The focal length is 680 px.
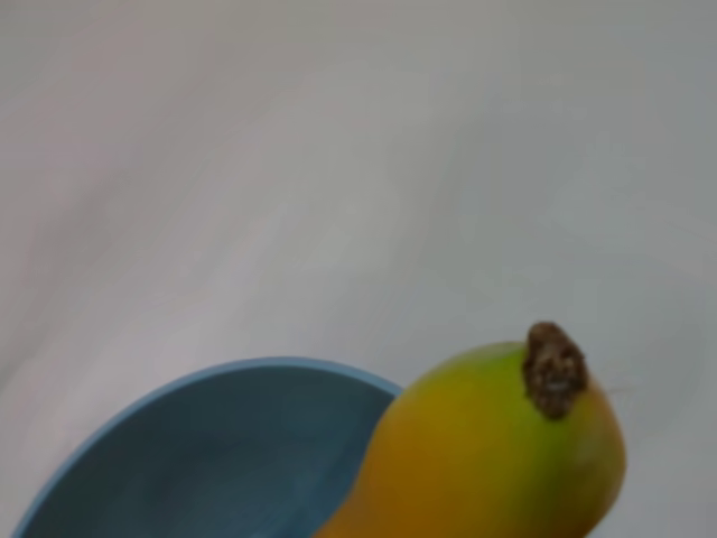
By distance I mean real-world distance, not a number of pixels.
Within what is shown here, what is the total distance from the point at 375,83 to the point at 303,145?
0.209 feet

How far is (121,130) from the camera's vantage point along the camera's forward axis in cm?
48.2

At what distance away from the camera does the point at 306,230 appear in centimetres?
38.3

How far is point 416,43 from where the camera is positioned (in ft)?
1.47

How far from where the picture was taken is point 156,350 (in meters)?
0.36

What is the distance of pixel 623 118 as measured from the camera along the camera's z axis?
36.6 centimetres

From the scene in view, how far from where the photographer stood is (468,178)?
0.37m

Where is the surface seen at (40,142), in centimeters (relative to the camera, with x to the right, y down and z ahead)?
(-23.7, -9.3, 49.9)

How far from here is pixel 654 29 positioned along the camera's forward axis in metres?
0.40

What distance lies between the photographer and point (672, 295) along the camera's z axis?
0.30 metres

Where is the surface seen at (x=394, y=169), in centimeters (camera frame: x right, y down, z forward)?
(1.7, -5.8, 39.1)

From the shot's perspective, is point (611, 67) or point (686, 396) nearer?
point (686, 396)

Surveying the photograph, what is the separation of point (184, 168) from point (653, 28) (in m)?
0.30

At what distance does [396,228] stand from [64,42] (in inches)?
14.93

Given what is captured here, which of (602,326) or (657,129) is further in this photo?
(657,129)

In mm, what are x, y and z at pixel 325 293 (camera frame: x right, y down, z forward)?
(-21, 12, 354)

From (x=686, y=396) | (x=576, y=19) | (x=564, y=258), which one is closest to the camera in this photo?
(x=686, y=396)

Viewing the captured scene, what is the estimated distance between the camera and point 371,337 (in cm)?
33.1

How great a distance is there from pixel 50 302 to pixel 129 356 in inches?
2.99

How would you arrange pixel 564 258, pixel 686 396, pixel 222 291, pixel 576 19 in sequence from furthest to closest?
1. pixel 576 19
2. pixel 222 291
3. pixel 564 258
4. pixel 686 396

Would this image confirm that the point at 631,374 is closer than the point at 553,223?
Yes

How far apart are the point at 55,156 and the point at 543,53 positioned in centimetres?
33.8

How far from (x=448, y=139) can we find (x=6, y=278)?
0.28 metres
